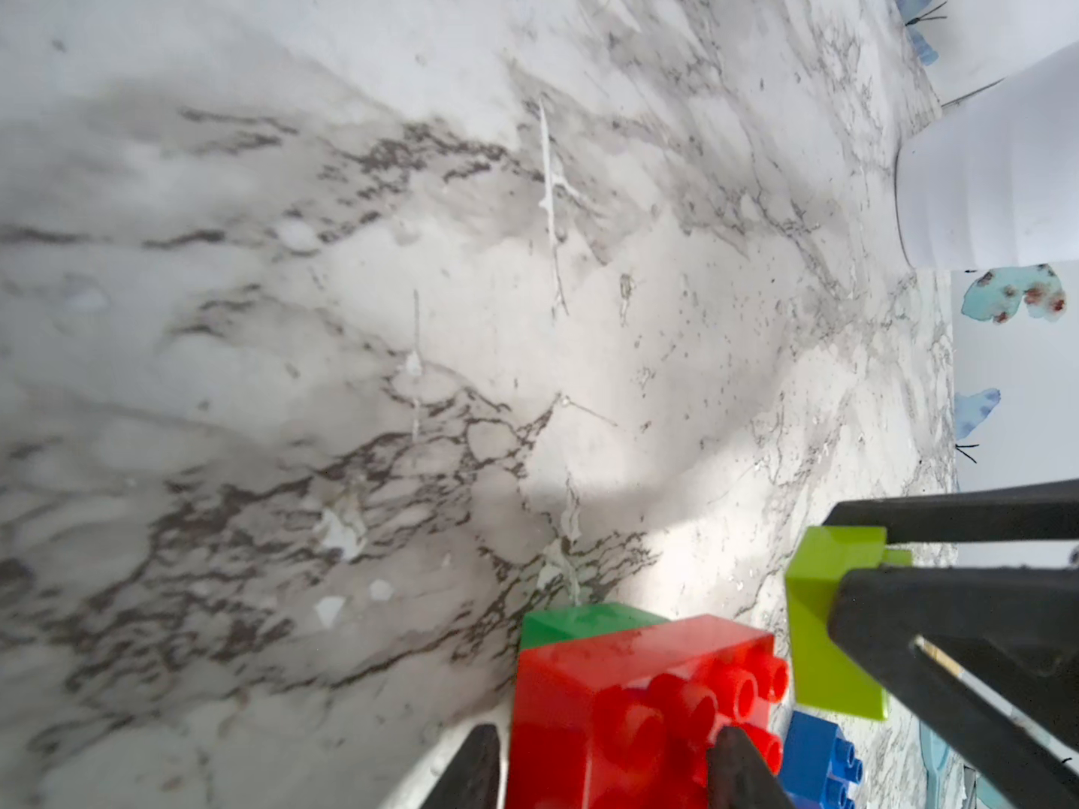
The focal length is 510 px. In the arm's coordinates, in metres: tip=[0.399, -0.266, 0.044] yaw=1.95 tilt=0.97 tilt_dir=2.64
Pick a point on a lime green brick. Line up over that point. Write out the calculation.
Lime green brick: at (835, 686)
Spot straight below the gripper: (598, 746)
Error right in the picture ~ 0.044 m
Error up in the picture ~ 0.005 m
Picture right, in the arm's axes = (cos(yaw), sin(yaw)) = (cos(1.95), sin(1.95)) = (-0.370, 0.929)
Picture up, in the arm's axes = (-sin(yaw), cos(yaw)) = (-0.929, -0.370)
Move = error right * picture right + error up * picture up = 0.044 * (-0.370, 0.929) + 0.005 * (-0.929, -0.370) = (-0.021, 0.039) m
Goal = tip + move = (0.399, -0.266) + (-0.021, 0.039) = (0.378, -0.227) m
Length of the move = sqrt((-0.021)**2 + 0.039**2) = 0.044 m
Lined up already (within 0.02 m)? 0.044 >= 0.02, so no
